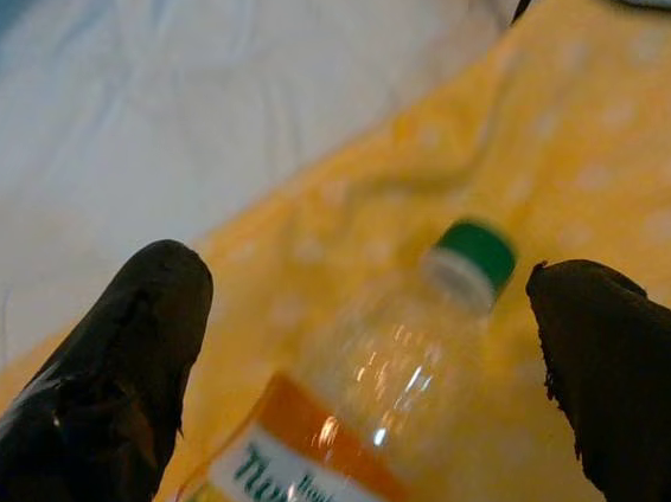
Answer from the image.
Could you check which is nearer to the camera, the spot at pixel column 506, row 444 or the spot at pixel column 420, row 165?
The spot at pixel column 506, row 444.
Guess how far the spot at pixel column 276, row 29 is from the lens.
25.4 centimeters.
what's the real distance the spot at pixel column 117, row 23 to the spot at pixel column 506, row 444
27.0 centimeters.
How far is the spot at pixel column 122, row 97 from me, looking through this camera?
23.6 centimeters.
